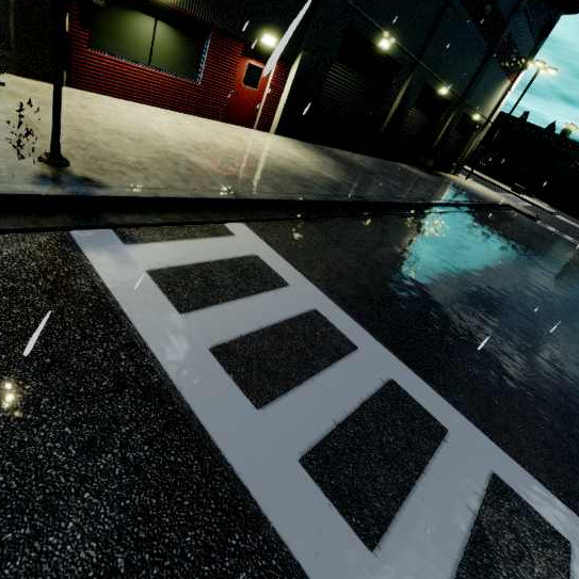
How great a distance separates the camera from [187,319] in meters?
3.85

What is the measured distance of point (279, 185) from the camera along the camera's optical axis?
8.21 m

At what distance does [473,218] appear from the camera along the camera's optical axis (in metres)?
17.1

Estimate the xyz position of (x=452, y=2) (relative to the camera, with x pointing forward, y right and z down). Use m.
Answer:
(15.24, 7.60, -13.37)

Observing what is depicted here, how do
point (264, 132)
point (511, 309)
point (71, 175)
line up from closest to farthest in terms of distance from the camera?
point (71, 175) < point (511, 309) < point (264, 132)

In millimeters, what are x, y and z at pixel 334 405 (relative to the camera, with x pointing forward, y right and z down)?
(3658, 478, 1226)

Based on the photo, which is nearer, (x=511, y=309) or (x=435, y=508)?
(x=435, y=508)

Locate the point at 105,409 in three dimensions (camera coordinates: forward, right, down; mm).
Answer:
(2740, -1442, 938)

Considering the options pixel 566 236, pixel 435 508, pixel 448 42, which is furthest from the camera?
pixel 566 236

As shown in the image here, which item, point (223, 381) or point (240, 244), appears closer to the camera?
point (223, 381)

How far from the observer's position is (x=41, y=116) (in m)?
6.06

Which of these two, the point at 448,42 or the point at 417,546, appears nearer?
the point at 417,546

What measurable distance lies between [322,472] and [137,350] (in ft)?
6.64

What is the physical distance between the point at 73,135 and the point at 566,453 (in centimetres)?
898

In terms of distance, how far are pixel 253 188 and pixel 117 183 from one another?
287 cm

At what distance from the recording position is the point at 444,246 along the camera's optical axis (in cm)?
1044

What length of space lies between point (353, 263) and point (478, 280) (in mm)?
4362

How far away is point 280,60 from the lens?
11.5 m

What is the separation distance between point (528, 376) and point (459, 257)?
16.6 ft

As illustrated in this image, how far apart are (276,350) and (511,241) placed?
16098 millimetres

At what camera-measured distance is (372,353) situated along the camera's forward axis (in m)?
4.65

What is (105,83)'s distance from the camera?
858 cm

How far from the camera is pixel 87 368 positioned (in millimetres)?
2958
